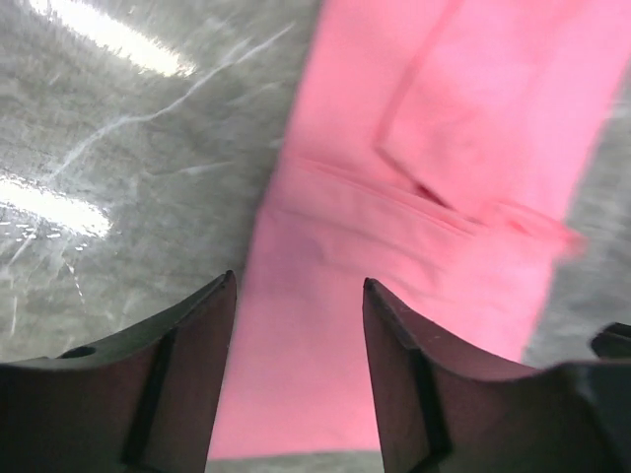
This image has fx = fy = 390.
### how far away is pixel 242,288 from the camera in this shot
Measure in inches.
8.5 in

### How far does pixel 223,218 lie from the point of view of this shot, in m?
0.202 m

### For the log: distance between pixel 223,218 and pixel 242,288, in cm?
4.2 cm

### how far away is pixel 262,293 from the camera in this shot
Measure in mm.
223 mm

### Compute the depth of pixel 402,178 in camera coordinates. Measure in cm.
23.0 cm

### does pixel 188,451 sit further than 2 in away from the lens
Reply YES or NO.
YES

